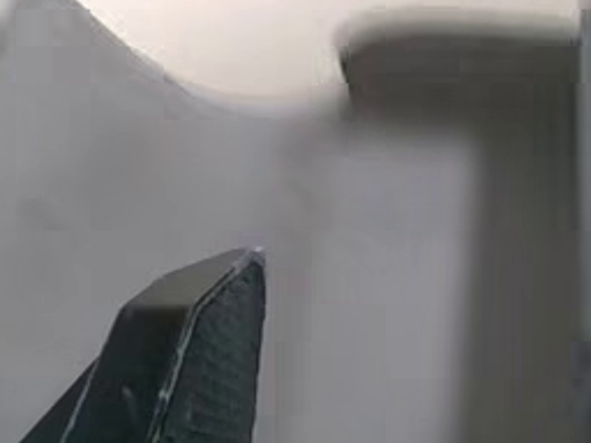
Q: The spot at pixel (476, 169) is how far from the camera, in cm? Format: JSON
A: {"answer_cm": 16.4}
Q: What depth would a depth sensor at the camera report for the spot at pixel (476, 234), in cm? Format: JSON
A: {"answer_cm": 15.8}
Q: What's the length of the vector from the spot at pixel (105, 379) to the spot at pixel (467, 358), in cm? Format: JSON
A: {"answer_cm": 8.6}
Q: Of the spot at pixel (271, 176) and the spot at pixel (105, 379), is the latter farther from the camera? Format: JSON
A: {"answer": false}
Q: Could you estimate how far the spot at pixel (419, 254) is from the camera, in cm? Format: JSON
A: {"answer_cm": 15.9}
Q: I'm wondering how far the spot at pixel (419, 254) is from the spot at pixel (476, 169). Give it in cm. Format: JSON
A: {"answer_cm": 2.0}
Q: What's the z-distance of the spot at pixel (467, 358) from the camera, in cm? Format: JSON
A: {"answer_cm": 14.7}
Q: what is distance of the spot at pixel (425, 294) to the camera
Give it in cm. Format: JSON
A: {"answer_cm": 15.5}
